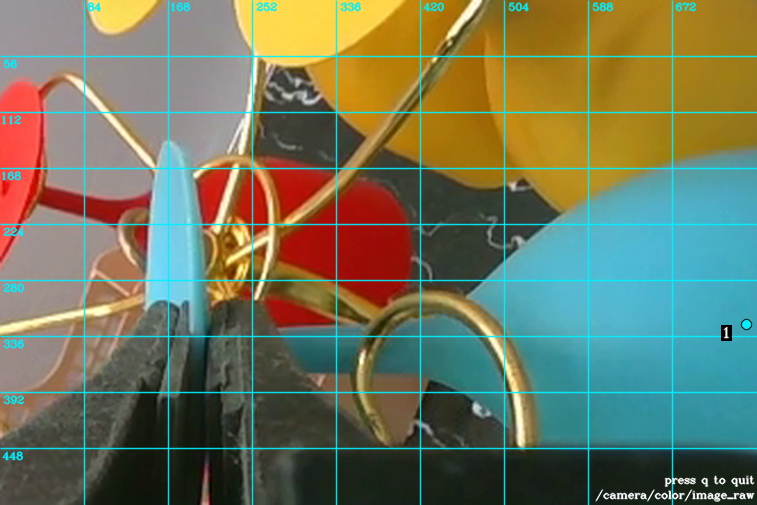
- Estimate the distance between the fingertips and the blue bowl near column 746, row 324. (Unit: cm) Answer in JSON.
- {"result_cm": 8}
